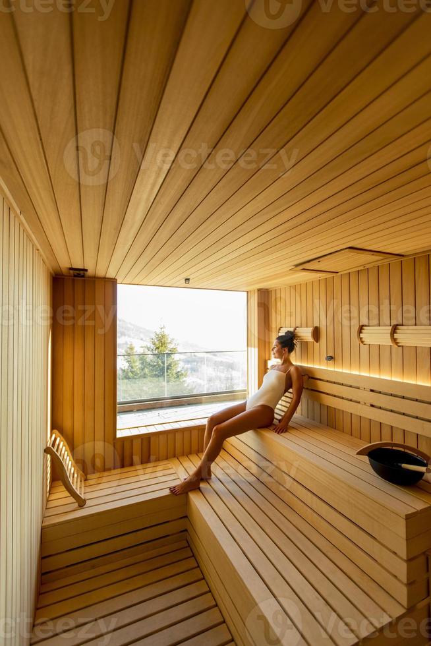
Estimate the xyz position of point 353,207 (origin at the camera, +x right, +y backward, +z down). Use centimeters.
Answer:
(65, -137, -55)

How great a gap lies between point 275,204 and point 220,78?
2.36 feet

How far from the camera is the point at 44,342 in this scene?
90.2 inches

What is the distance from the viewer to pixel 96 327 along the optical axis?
304 cm

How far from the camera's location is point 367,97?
28.1 inches

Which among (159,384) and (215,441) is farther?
(159,384)

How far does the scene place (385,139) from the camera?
0.87 m

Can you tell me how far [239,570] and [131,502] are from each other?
1116 millimetres

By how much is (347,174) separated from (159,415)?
12.9 ft

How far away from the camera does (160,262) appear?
8.07 ft

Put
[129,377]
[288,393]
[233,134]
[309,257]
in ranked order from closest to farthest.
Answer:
[233,134] → [309,257] → [288,393] → [129,377]

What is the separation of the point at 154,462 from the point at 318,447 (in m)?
1.75

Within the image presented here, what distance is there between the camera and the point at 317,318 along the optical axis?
3232mm

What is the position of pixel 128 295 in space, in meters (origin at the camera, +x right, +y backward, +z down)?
(-1.93, -6.39, -0.61)

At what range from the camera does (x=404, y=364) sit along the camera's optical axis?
2361 millimetres

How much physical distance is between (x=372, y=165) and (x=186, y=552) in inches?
116

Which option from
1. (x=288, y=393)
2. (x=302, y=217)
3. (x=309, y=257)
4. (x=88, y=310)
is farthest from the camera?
(x=288, y=393)

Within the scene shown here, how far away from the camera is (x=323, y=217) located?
149 cm

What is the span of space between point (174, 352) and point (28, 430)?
10.6 feet

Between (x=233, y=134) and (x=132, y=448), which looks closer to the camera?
(x=233, y=134)

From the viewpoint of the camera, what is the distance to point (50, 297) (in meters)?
2.75

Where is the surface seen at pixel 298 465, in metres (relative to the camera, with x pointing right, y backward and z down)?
(0.66, -2.29, 1.13)

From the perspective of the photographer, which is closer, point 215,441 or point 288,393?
point 215,441
